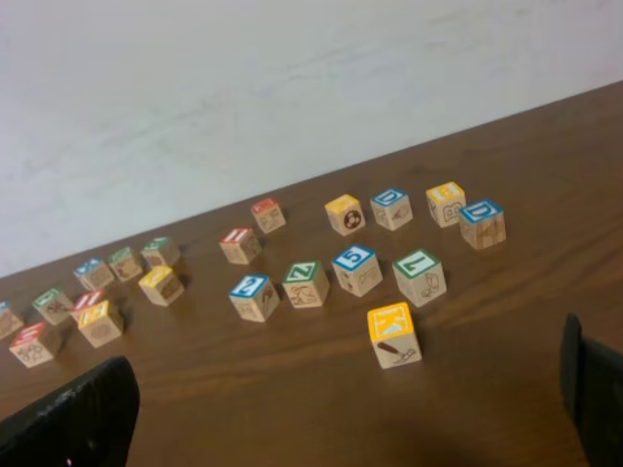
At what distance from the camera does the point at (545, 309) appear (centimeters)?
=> Maybe 29.2 centimeters.
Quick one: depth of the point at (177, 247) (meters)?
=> About 0.553 meters.
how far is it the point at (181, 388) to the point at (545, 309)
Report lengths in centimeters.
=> approx 29.2 centimeters
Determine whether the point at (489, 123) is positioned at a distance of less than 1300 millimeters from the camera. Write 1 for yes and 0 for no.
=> 1
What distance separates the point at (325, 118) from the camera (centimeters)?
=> It's roughly 58.2 centimeters from the lens.
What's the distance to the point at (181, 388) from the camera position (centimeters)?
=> 35.5 centimeters or so.
